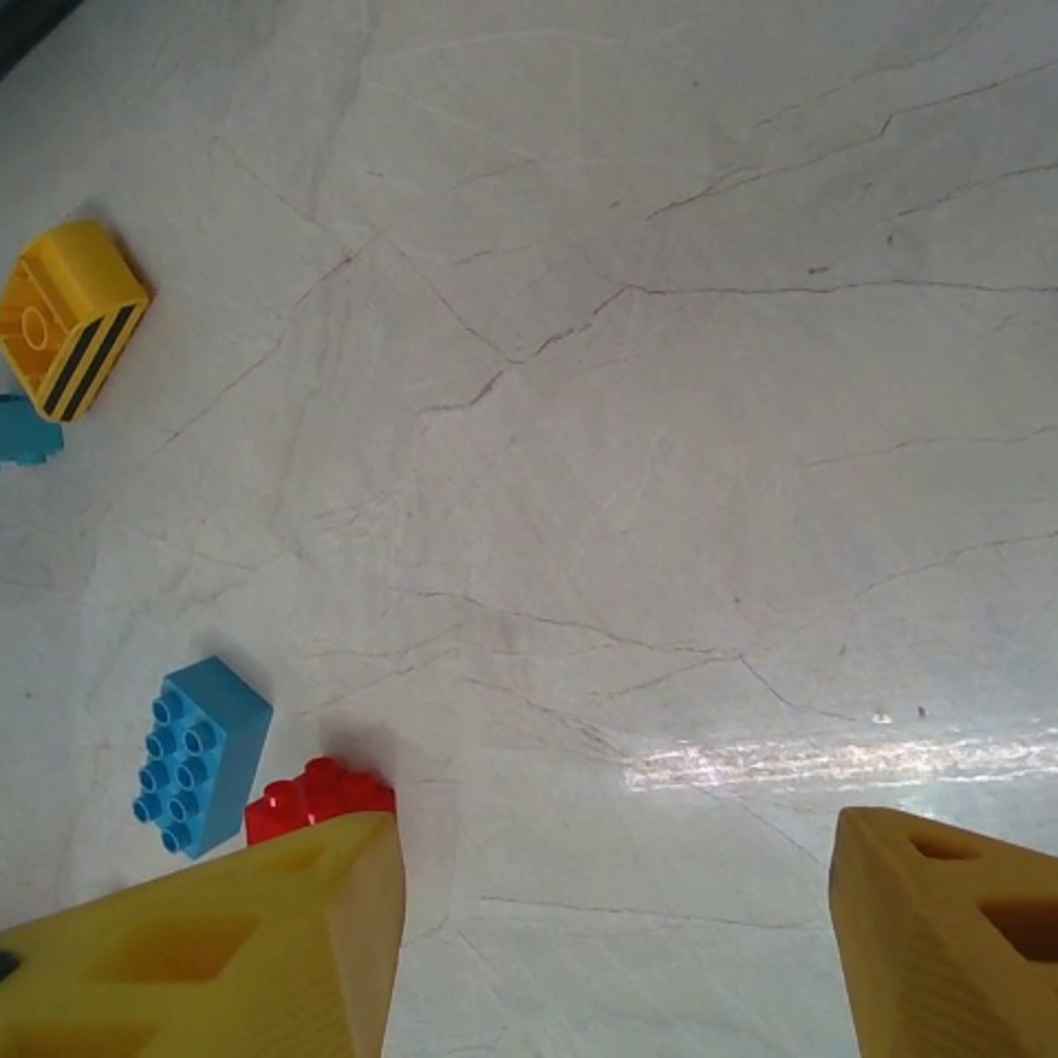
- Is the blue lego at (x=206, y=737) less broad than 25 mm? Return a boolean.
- False
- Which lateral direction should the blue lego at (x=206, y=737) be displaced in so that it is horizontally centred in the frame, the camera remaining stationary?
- Right.
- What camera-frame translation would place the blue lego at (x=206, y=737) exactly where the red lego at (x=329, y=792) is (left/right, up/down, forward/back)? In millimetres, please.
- 44 mm to the right / 13 mm down / 15 mm back.
